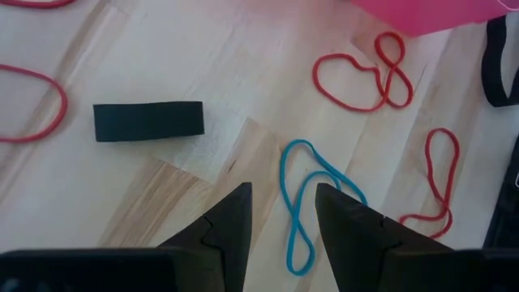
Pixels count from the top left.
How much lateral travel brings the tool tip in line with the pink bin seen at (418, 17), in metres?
0.108 metres to the right

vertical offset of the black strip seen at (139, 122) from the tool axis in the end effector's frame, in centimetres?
2.2 centimetres up

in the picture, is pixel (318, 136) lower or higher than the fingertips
higher

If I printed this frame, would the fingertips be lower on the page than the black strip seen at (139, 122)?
yes

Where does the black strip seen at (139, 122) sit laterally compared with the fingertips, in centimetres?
7.3 centimetres to the left

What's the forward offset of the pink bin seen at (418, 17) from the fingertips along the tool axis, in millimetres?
roughly 121 millimetres

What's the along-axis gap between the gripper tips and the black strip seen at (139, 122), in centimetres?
roughly 3.4 centimetres

